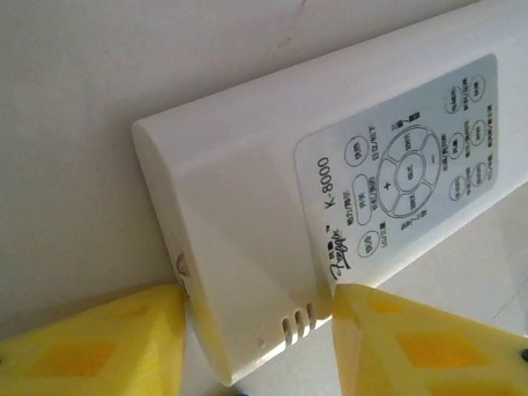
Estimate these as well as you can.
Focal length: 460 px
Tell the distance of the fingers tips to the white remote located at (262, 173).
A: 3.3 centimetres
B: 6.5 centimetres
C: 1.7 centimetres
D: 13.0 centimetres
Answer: A: 3.3 centimetres
